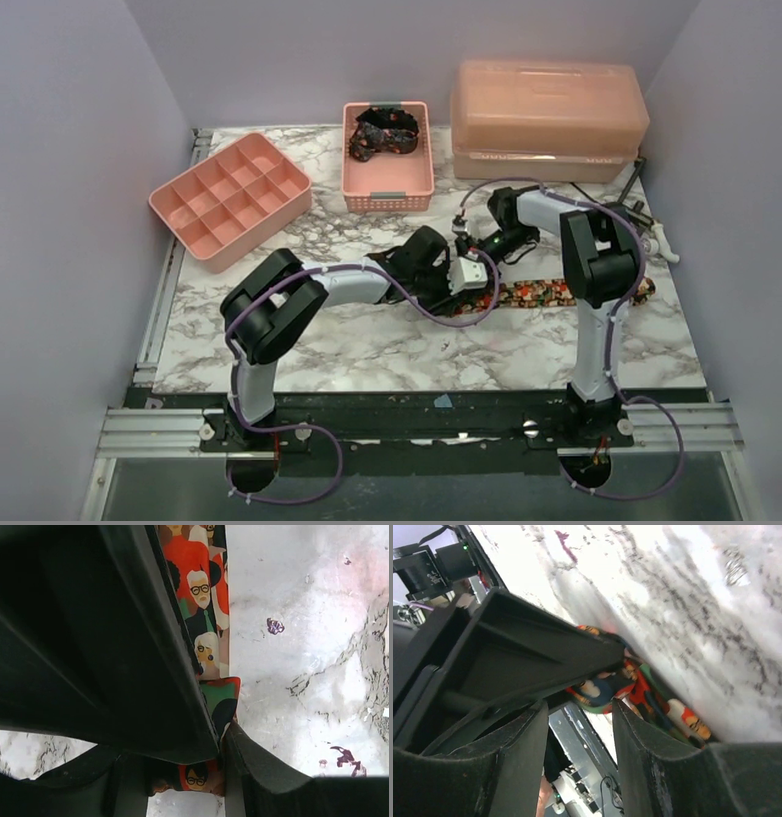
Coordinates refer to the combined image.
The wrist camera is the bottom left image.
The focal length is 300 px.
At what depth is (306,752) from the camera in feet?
0.507

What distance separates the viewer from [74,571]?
45 mm

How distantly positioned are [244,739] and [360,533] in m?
0.127

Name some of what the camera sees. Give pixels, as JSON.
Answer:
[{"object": "tie", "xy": [196, 566]}]

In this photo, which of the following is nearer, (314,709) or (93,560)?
(93,560)

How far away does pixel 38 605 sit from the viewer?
0.161 feet

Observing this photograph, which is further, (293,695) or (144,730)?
(293,695)

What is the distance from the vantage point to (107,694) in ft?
0.222

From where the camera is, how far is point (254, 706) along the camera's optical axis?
0.154m

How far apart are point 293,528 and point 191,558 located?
0.056 metres

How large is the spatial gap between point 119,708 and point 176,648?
0.077ft

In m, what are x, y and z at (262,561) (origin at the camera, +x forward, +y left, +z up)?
(0.154, -0.035, 0.055)

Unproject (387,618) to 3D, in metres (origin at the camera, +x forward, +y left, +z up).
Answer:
(0.154, -0.100, 0.027)

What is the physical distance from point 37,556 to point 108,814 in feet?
0.191

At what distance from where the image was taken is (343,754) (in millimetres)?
155

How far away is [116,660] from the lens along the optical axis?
0.060 metres

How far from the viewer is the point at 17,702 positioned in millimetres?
67
